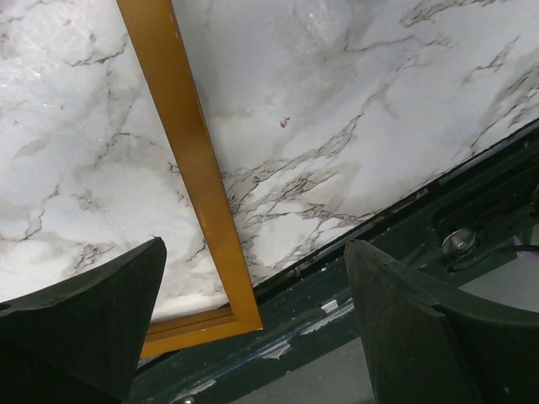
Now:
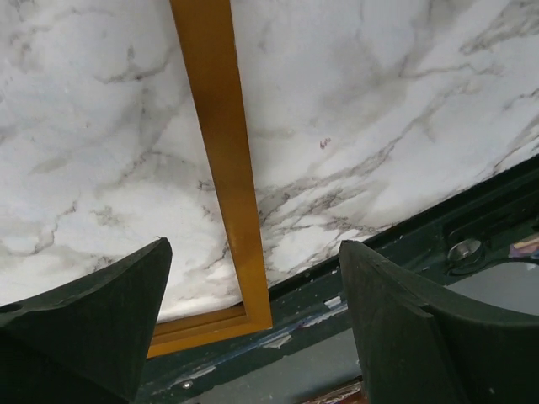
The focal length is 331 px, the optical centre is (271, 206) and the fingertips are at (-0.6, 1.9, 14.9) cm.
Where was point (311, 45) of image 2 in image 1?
[252, 23]
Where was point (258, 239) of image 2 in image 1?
[232, 228]
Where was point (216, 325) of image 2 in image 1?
[205, 324]
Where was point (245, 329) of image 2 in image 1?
[235, 329]
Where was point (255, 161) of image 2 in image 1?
[219, 143]
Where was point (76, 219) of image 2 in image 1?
[60, 203]
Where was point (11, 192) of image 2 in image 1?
[1, 174]
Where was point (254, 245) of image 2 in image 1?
[230, 235]
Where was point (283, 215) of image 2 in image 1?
[257, 200]
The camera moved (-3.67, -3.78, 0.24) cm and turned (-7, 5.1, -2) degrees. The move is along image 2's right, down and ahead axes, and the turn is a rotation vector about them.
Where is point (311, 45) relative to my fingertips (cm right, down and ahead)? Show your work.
Same point in image 1: (252, 23)
Lens distortion: small
Without the rotation = (252, 23) rotated by (7, -5.1, 2) degrees = (227, -37)
Shift in x = 227 - 311 = -84 px
Pixels from centre = 227 - 271 = -44 px
Depth = (focal length · move right - pixels from centre · move ahead) / shift = (331 · (-3.67) - (-44) · 0.24) / (-84) = (-1214.77 - (-10.56)) / (-84) = -1204.21 / (-84) = 14.3 cm
Right of the camera = (x - centre x) · depth / focal length = (311 - 271) · 14.3 / 331 = 1.7 cm
Down from the camera = (y - centre y) · depth / focal length = (45 - 206) · 14.3 / 331 = -7.0 cm
From the fingertips = (right, down, depth) - fingertips = (1.7, -7.0, 14.3) - (-0.6, 1.9, 14.9) = (2.3, -8.9, -0.6) cm
Would the fingertips close on that exact spot? no
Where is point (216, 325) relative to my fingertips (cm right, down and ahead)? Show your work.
Same point in image 1: (205, 324)
Lens distortion: small
Without the rotation = (205, 324) rotated by (7, -5.1, 2) degrees = (173, 279)
Shift in y = 279 - 325 = -46 px
Pixels from centre = 279 - 206 = 73 px
Depth = (focal length · move down - pixels from centre · move ahead) / shift = (331 · (-3.78) - 73 · 0.24) / (-46) = (-1251.18 - 17.52) / (-46) = -1268.7 / (-46) = 27.6 cm
Right of the camera = (x - centre x) · depth / focal length = (216 - 271) · 27.6 / 331 = -4.6 cm
Down from the camera = (y - centre y) · depth / focal length = (325 - 206) · 27.6 / 331 = 9.9 cm
From the fingertips = (right, down, depth) - fingertips = (-4.6, 9.9, 27.6) - (-0.6, 1.9, 14.9) = (-4.0, 8.0, 12.7) cm
Would the fingertips close on that exact spot? no
